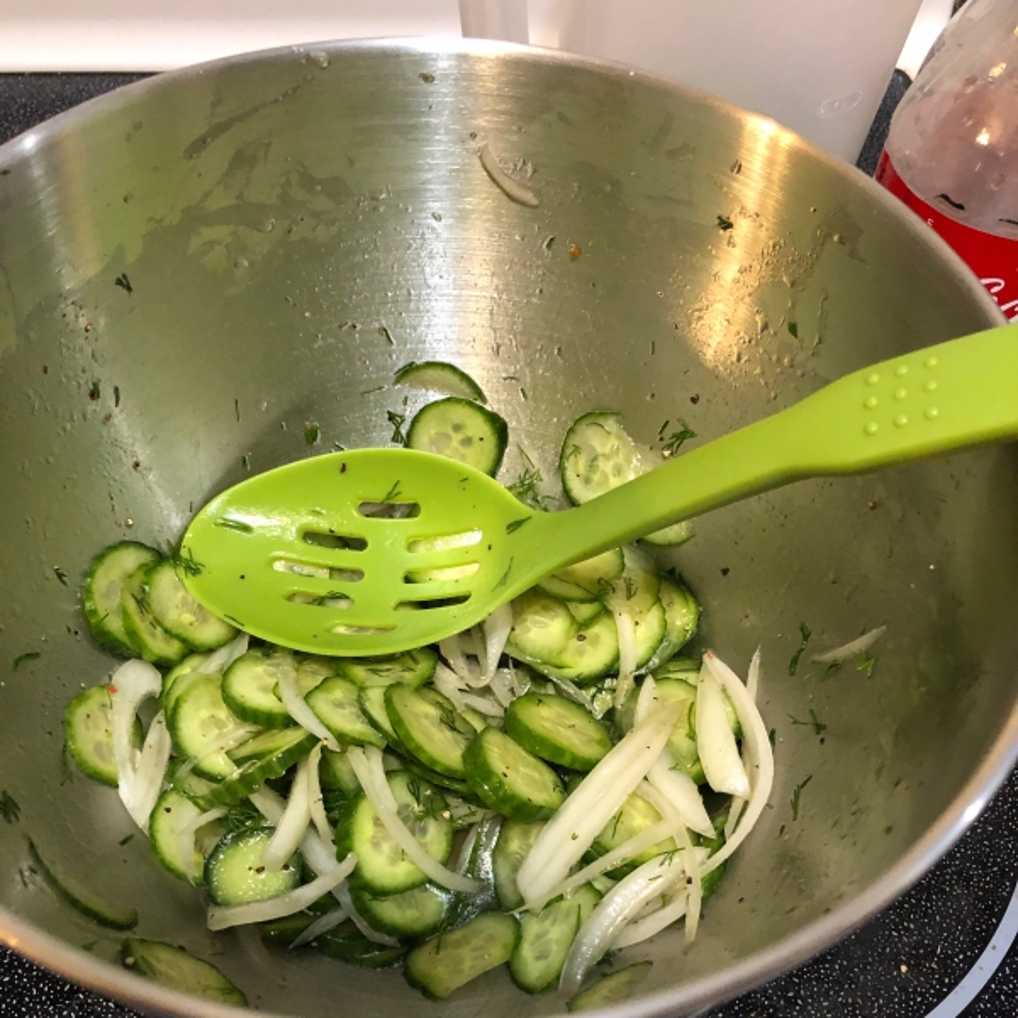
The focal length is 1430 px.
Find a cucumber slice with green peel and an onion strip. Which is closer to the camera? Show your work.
Cucumber slice with green peel: at (178, 971), depth: about 41.7 cm
Onion strip: at (592, 806), depth: about 49.1 cm
Compare the depths: 41.7 < 49.1
Closer to the camera: cucumber slice with green peel
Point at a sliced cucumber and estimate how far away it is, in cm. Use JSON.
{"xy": [380, 842], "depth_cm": 48.0}
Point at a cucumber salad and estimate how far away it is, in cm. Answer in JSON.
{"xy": [435, 760], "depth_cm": 48.4}
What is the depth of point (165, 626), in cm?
53.2
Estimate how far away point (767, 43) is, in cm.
54.8
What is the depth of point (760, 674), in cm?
53.0
